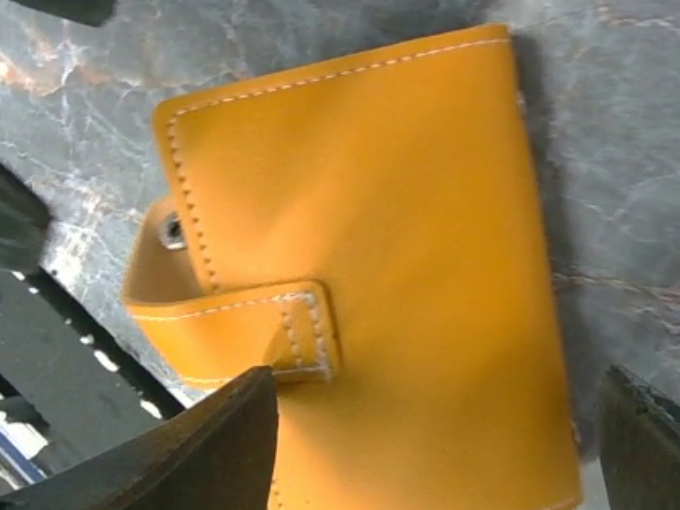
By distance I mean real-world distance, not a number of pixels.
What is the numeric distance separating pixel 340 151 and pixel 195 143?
0.030m

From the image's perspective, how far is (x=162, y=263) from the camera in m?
0.168

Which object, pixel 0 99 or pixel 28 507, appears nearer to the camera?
pixel 28 507

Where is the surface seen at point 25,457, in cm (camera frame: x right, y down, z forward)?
(-10.8, 7.1, 25.6)

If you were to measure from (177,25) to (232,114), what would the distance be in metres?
0.055

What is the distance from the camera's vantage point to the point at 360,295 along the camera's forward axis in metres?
0.146

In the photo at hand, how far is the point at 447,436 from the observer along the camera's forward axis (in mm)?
147

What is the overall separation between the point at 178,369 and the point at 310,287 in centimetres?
3.7

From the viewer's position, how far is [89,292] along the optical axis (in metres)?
0.224

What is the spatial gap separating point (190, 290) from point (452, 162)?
0.064m

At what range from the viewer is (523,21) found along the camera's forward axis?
0.146m

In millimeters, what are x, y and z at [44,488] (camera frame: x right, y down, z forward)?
(-36, 29, 90)

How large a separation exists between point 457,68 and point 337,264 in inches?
1.79

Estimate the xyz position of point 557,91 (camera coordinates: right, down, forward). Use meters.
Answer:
(0.046, -0.035, 0.146)

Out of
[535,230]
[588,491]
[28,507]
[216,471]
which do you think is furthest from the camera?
[588,491]

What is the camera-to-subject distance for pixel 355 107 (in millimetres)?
140

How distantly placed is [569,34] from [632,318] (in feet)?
0.203

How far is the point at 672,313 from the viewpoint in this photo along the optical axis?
143 millimetres

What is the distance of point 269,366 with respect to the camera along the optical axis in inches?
5.67

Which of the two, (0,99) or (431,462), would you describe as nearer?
(431,462)

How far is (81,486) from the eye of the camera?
8.8 centimetres

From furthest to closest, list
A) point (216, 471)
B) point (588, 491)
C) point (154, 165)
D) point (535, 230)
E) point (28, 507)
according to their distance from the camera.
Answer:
point (154, 165), point (588, 491), point (535, 230), point (216, 471), point (28, 507)
